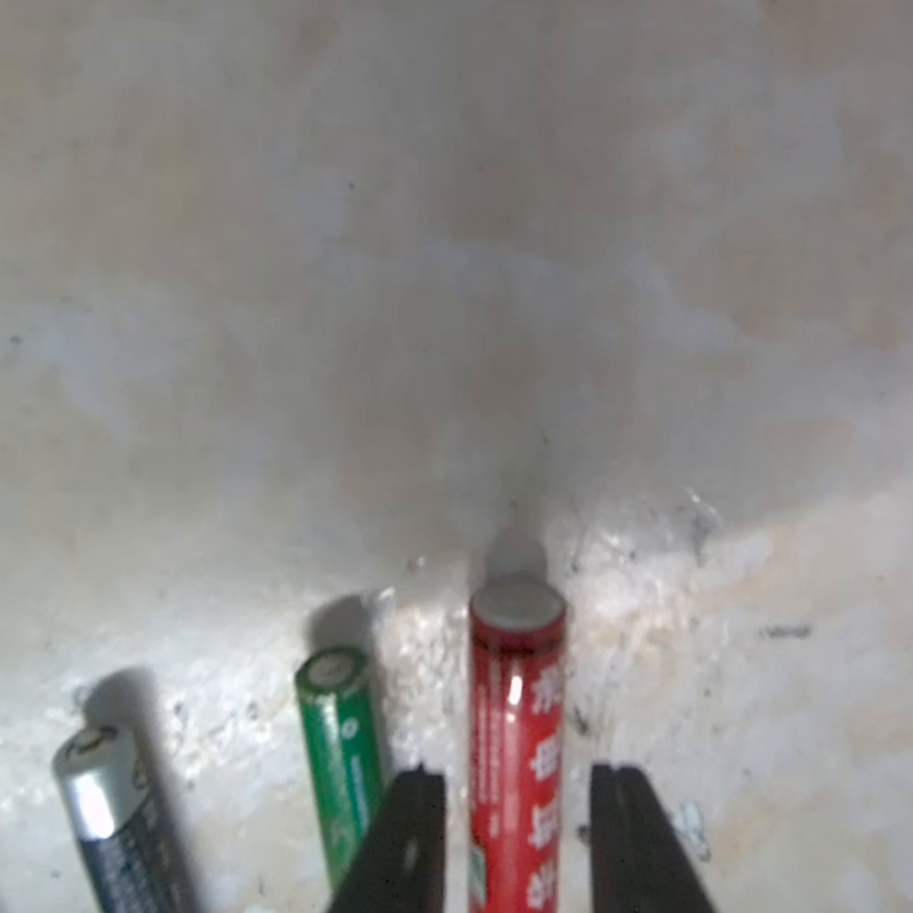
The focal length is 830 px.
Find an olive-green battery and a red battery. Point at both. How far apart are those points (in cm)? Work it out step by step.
Olive-green battery: pixel (331, 682), depth ≈ 10.9 cm
Red battery: pixel (519, 611), depth ≈ 11.0 cm
Difference across the image ≈ 2.6 cm
Depth difference = 11.0 - 10.9 = 0.1 cm
Total distance = sqrt(difference across the image^2 + depth difference^2) = sqrt(2.6^2 + 0.1^2) = 2.6 cm
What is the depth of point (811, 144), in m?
0.108
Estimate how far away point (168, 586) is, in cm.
11.1
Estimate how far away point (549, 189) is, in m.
0.106
